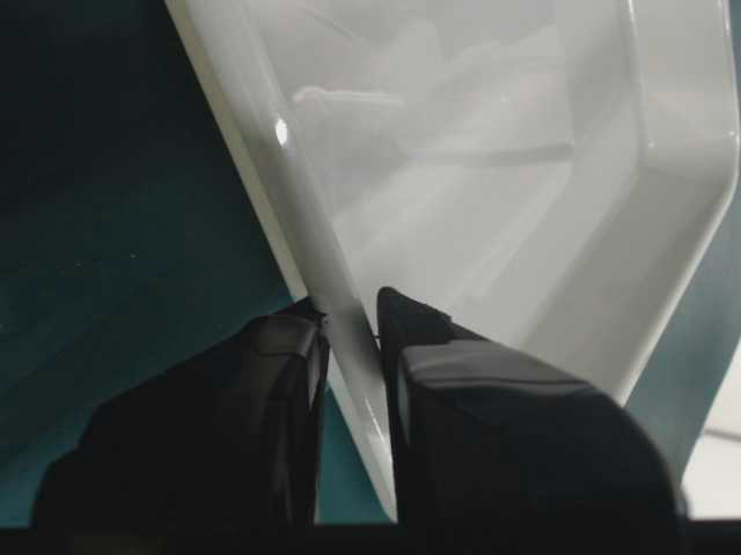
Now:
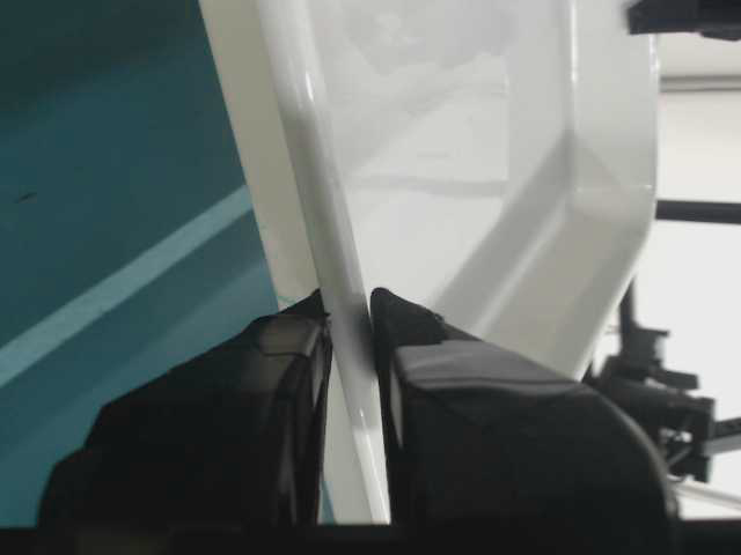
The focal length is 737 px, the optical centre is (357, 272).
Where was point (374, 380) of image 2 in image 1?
moved
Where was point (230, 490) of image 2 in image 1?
on the gripper
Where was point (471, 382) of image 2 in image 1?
on the gripper
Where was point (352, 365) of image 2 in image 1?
moved
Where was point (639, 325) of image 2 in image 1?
out of view
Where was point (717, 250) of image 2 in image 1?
out of view
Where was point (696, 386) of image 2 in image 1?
out of view
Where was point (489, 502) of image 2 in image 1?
on the gripper
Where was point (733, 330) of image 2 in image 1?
out of view
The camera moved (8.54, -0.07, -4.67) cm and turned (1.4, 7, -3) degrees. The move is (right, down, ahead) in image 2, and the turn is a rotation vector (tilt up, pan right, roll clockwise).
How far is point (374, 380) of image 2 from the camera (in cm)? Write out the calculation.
Match in image 1: it moved, so can't triangulate
Estimated depth ≈ 15.2 cm
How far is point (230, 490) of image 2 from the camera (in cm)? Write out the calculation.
Match in image 1: it moves with the camera, so can't triangulate
Estimated depth ≈ 7.5 cm
